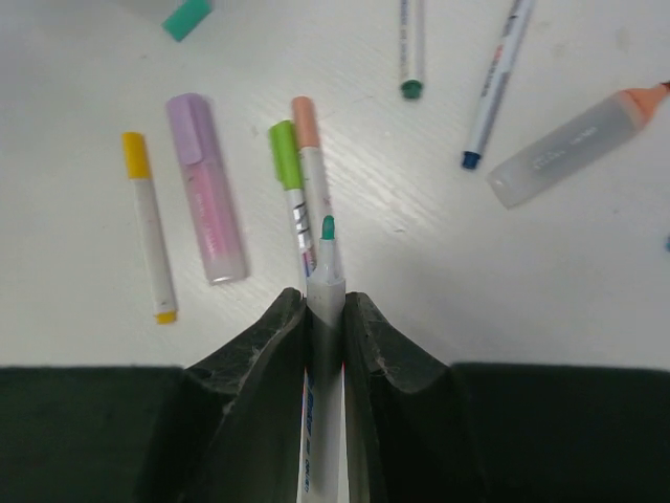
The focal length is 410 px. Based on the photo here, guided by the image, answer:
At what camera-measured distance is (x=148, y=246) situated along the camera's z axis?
257 mm

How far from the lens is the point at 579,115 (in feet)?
0.72

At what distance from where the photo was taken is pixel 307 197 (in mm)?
246

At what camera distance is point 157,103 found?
26.2 centimetres

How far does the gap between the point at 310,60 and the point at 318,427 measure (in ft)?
0.67

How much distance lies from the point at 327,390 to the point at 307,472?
32mm

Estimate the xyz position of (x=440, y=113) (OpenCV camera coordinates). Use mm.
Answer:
(62, -77, 235)

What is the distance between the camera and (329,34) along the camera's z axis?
9.62 inches

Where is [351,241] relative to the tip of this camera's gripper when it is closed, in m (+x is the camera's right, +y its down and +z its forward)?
(0.014, -0.023, 0.094)

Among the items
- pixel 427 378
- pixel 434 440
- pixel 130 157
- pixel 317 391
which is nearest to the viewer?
pixel 434 440

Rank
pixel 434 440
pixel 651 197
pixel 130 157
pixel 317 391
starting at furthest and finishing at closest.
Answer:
pixel 130 157
pixel 651 197
pixel 317 391
pixel 434 440

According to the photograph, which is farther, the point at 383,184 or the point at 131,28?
the point at 131,28

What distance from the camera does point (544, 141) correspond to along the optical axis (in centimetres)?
21.8

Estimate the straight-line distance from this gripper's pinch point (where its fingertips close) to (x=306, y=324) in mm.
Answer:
31

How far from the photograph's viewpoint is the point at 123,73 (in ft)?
0.87

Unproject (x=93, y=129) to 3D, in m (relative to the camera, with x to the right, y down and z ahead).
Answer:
(-0.158, -0.079, 0.269)

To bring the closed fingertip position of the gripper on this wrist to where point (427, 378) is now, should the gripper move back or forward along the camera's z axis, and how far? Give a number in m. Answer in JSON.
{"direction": "back", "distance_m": 0.080}

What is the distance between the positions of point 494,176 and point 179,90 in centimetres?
19.9

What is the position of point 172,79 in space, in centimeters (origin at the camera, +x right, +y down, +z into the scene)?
(-10.2, -10.8, 26.0)

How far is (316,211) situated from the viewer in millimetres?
245

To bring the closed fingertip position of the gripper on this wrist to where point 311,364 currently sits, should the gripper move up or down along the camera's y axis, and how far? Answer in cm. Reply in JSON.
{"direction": "down", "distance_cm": 2.0}

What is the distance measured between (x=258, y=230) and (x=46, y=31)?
0.20m

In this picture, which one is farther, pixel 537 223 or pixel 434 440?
pixel 537 223

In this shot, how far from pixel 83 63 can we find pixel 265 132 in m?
0.14

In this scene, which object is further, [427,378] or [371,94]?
[371,94]

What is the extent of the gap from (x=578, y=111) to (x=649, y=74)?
0.04 m

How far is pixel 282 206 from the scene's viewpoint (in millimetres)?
250
